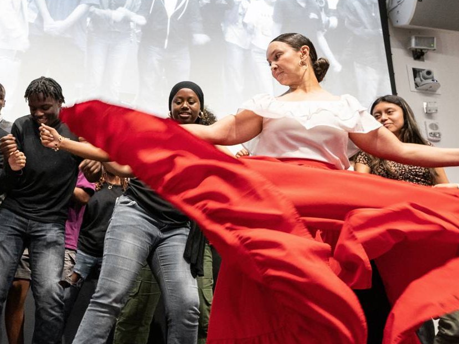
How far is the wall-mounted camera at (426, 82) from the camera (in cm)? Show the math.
Edge pixels: (413, 83), (439, 83)
True span ≈ 24.8 cm
Span in pixels = 439 - 413 = 26 px
Focal length ≈ 550 px
Depth = focal length · true span / span in pixels = 550 · 24.8 / 26 = 524.6 cm
